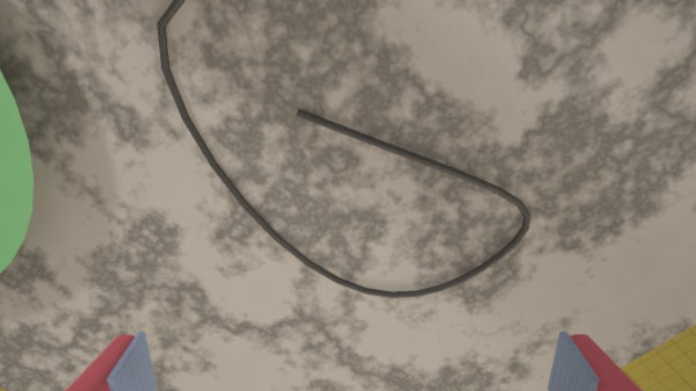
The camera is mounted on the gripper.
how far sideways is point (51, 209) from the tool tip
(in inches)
6.7 inches to the left, approximately.

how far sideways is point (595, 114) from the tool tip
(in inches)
4.8 inches to the right, approximately.

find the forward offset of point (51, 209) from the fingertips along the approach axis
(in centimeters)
15.0 centimeters.

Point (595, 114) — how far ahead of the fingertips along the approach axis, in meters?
Looks like 0.141 meters.

